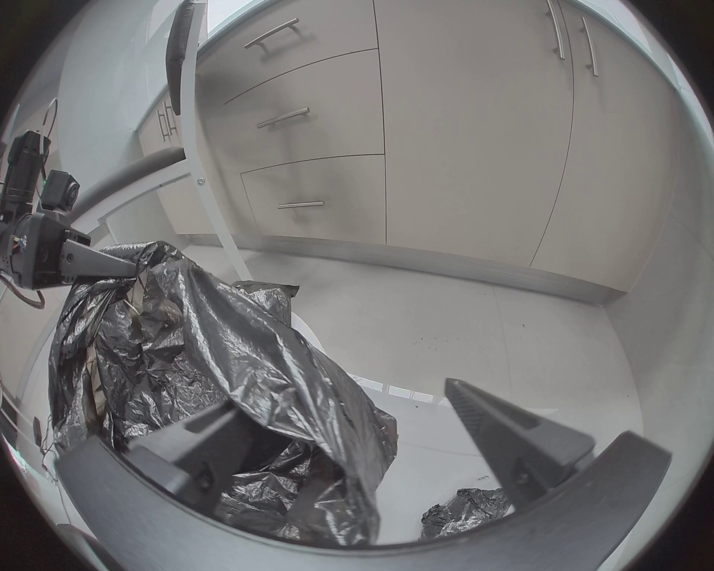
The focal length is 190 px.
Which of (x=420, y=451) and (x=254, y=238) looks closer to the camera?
(x=420, y=451)

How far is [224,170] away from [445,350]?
0.82m

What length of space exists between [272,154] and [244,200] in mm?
210

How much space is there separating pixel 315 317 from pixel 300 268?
0.24m

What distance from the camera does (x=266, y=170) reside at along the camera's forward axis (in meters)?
0.46

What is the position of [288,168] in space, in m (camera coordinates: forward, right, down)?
(0.441, -0.182, -0.305)

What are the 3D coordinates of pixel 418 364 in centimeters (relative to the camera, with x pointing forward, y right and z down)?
(35.9, 12.1, 15.8)

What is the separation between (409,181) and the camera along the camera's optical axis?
376 millimetres

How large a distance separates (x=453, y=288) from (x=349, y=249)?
0.34m

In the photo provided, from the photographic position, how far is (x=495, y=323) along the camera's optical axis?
16.03 inches

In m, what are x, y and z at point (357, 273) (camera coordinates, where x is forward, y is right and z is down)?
(0.601, -0.001, -0.037)

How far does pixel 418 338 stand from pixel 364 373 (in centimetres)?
14.1

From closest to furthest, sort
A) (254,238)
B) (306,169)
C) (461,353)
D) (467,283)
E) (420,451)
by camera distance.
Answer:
(420,451), (461,353), (306,169), (467,283), (254,238)

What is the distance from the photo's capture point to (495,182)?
30.7 cm

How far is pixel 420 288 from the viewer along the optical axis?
527mm

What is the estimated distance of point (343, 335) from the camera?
1.412 ft

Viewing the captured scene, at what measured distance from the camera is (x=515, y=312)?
424 mm

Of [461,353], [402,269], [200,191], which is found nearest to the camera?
[200,191]

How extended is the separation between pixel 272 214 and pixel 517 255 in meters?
0.70

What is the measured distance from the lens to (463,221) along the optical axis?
1.269 feet

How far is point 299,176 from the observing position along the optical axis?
17.54 inches

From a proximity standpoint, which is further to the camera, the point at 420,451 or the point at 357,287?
the point at 357,287

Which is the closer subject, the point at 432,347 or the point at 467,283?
the point at 432,347
